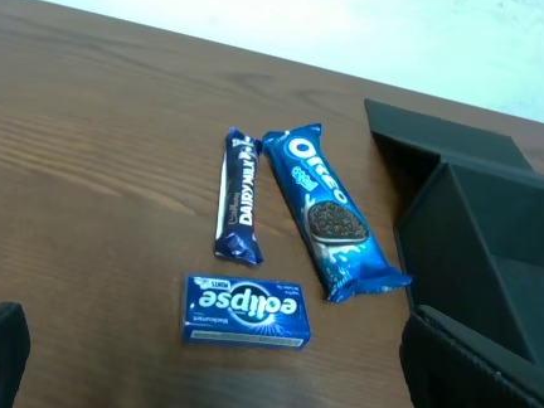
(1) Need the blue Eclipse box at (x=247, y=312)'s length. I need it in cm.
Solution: About 7.6cm
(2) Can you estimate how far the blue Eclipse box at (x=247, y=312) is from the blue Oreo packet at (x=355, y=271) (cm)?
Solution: About 8.1cm
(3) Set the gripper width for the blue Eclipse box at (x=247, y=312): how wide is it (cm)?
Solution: About 4.0cm
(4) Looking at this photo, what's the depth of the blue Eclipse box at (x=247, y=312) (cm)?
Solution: About 24.5cm
